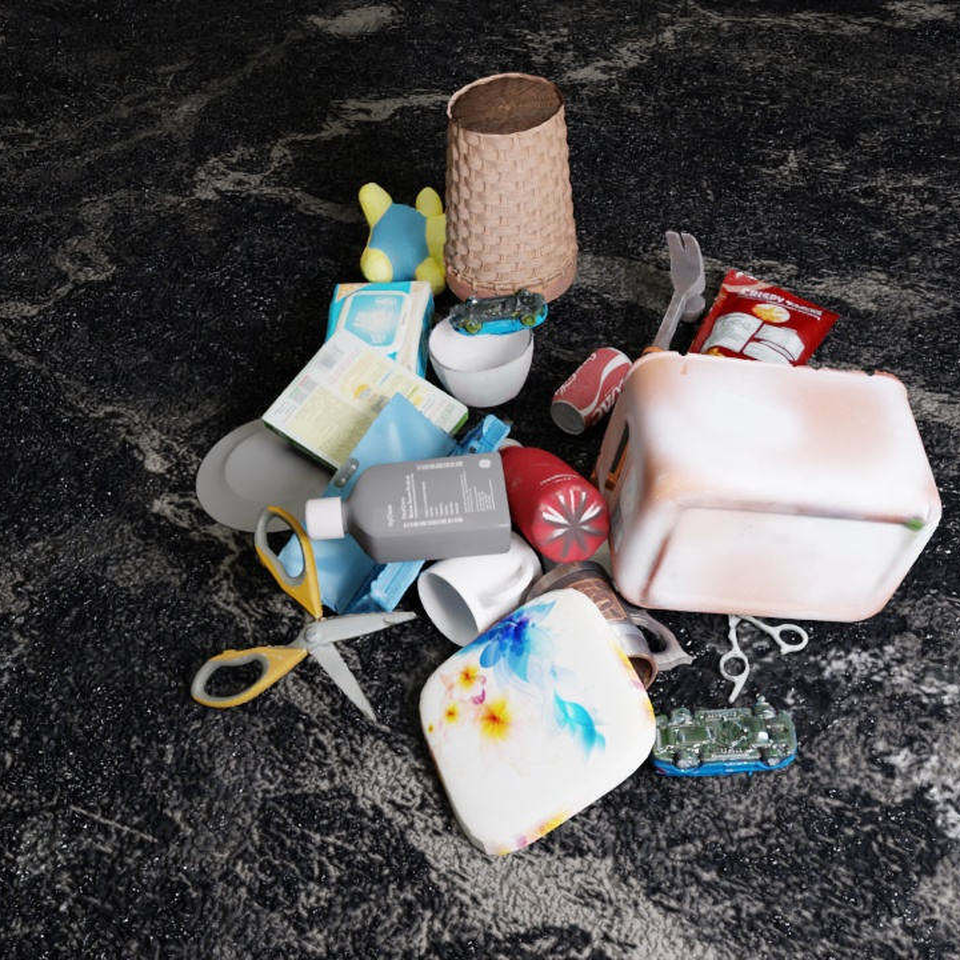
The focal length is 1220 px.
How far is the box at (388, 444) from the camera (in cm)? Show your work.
Edges: (489, 415), (346, 613)
Real span ≈ 22.9 cm
Span in the image = √((489 − 346)² + (613 − 415)²) = 244 px
Distance from the camera = focal length × real span / span in the image = 1220 × 22.9 / 244 = 114.5 cm
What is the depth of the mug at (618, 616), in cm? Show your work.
Edges: (546, 572), (680, 665)
Real span ≈ 14.2 cm
Span in the image = √((680 − 546)² + (665 − 572)²) = 163 px
Distance from the camera = focal length × real span / span in the image = 1220 × 14.2 / 163 = 106.3 cm
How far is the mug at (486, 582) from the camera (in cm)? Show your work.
Edges: (429, 620), (529, 545)
Real span ≈ 11.1 cm
Span in the image = √((529 − 429)² + (620 − 545)²) = 125 px
Distance from the camera = focal length × real span / span in the image = 1220 × 11.1 / 125 = 108.3 cm
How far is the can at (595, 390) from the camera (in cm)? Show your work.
Edges: (627, 355), (557, 426)
Real span ≈ 10.5 cm
Span in the image = √((627 − 557)² + (426 − 355)²) = 100 px
Distance from the camera = focal length × real span / span in the image = 1220 × 10.5 / 100 = 128.1 cm
